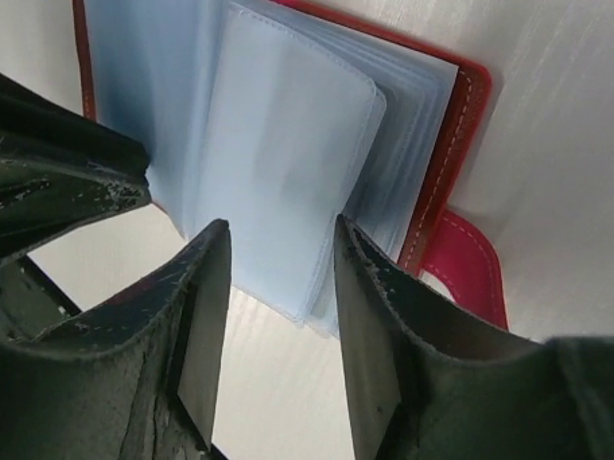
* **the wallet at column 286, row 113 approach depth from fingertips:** 0.031 meters
